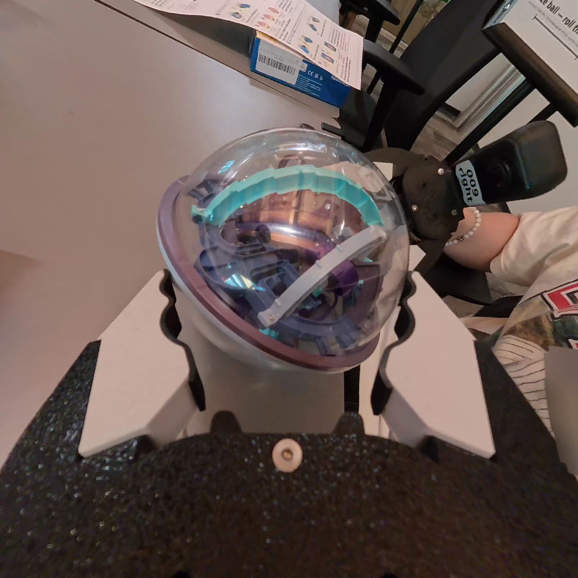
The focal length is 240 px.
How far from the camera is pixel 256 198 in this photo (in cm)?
11.4

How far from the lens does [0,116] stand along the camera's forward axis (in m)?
0.228

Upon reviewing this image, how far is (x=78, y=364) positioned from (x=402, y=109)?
113.2 centimetres

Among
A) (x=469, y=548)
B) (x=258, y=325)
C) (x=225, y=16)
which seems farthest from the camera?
(x=225, y=16)

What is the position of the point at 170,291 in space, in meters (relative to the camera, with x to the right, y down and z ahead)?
(-0.056, 0.001, 0.114)

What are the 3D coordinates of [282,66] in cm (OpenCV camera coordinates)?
(-1.2, -39.8, 43.4)

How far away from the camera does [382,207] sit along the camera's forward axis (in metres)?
0.123

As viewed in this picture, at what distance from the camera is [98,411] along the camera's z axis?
0.201 ft

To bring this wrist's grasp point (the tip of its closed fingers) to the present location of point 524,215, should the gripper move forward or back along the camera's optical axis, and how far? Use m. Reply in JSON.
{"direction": "forward", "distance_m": 0.221}

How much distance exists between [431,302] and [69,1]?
58.8 cm

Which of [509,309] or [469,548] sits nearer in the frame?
[469,548]

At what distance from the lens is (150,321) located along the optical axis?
0.090 meters

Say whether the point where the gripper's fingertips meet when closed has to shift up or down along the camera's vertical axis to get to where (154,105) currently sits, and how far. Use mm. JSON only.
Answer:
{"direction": "up", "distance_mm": 218}

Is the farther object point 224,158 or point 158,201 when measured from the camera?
point 158,201

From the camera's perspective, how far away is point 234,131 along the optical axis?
33.8 centimetres

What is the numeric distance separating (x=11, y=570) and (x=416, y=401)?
0.084 metres

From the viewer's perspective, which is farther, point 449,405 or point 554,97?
point 554,97

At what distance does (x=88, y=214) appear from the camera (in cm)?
21.8

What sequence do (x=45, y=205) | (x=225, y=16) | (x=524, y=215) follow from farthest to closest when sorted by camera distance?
(x=225, y=16) → (x=524, y=215) → (x=45, y=205)

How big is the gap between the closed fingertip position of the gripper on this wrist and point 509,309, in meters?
0.498

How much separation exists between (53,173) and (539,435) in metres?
0.350

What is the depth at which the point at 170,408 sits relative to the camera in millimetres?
63

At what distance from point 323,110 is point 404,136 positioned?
20.55 inches

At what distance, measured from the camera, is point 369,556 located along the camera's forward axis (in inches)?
1.50

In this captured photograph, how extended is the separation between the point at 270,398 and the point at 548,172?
24.7 cm

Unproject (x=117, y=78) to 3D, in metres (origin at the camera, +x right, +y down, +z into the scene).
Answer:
(-0.215, -0.264, 0.303)

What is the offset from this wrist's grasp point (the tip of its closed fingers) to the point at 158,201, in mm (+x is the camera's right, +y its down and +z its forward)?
(-134, -75, 96)
